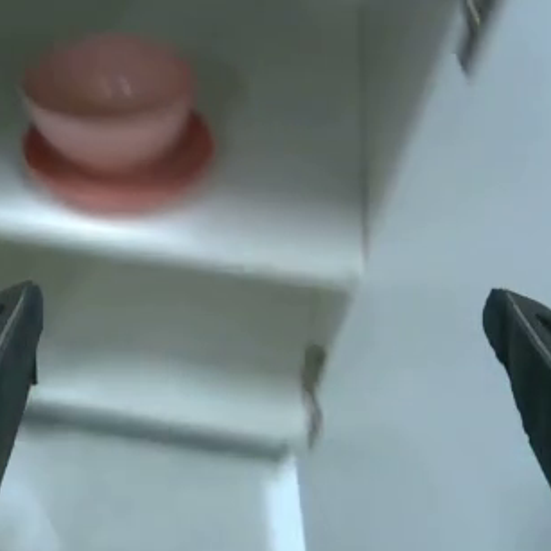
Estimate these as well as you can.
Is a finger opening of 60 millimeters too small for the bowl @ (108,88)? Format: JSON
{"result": true}

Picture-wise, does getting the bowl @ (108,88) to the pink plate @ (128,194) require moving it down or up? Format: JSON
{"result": "down"}

